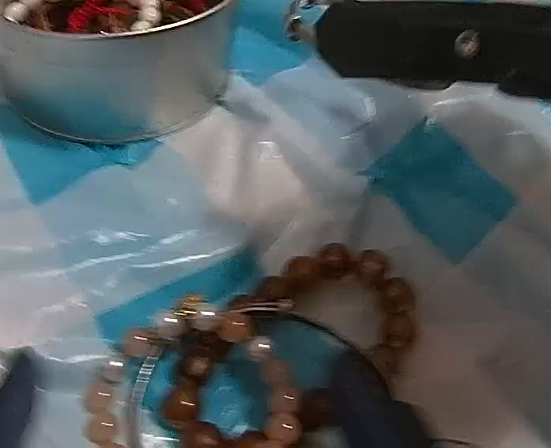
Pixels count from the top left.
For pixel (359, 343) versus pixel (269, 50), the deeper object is pixel (269, 50).
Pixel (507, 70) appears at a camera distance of 85 millimetres.
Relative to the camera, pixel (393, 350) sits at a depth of 138 millimetres.
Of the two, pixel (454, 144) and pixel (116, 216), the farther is pixel (454, 144).
